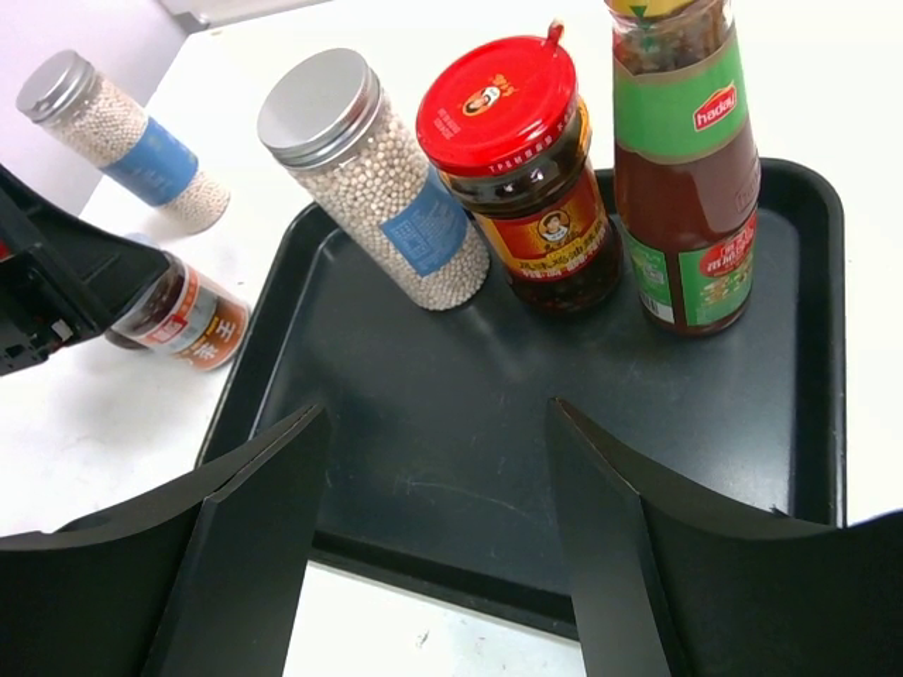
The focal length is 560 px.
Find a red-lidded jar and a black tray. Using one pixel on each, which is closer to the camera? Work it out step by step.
Red-lidded jar: at (502, 120), depth ~ 20.4 cm
Black tray: at (438, 504), depth ~ 29.7 cm
Compare the depths: 20.4 < 29.7
Answer: red-lidded jar
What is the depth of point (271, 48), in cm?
58.3
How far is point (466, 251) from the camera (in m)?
0.318
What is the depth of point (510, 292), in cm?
33.6
